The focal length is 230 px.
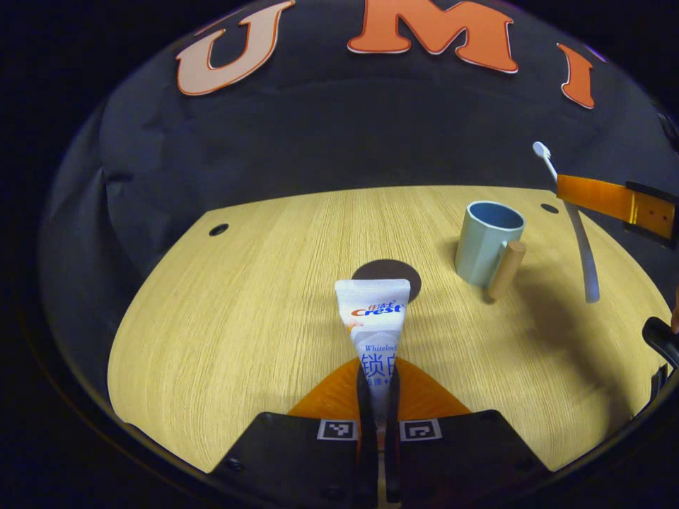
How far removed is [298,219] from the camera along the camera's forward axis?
517mm

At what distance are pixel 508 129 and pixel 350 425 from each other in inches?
27.57

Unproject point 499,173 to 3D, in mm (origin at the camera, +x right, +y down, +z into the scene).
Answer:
(451, -275, 485)

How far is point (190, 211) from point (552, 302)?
100.5 cm

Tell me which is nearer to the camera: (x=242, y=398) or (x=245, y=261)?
(x=242, y=398)

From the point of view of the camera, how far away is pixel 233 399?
0.216m

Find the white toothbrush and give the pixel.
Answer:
[582, 247]

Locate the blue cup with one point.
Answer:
(486,240)

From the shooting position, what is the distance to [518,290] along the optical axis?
0.888 feet

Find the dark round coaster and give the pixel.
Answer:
(412, 276)

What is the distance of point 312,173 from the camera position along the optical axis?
554 mm

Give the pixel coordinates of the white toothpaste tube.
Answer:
(373,311)

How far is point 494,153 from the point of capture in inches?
17.44

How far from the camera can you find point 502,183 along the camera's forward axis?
0.509m

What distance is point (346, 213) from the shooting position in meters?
0.506

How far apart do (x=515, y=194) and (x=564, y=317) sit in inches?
18.13

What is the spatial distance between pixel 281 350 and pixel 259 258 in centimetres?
22.4

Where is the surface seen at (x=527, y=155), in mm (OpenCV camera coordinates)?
(519, -335, 406)

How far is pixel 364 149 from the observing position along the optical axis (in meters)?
0.490

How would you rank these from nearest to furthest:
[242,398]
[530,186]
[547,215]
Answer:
1. [242,398]
2. [547,215]
3. [530,186]

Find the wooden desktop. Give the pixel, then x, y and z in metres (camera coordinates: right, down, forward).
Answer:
[242, 332], at (-0.152, 0.132, 0.301)

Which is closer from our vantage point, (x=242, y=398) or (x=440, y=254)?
(x=242, y=398)
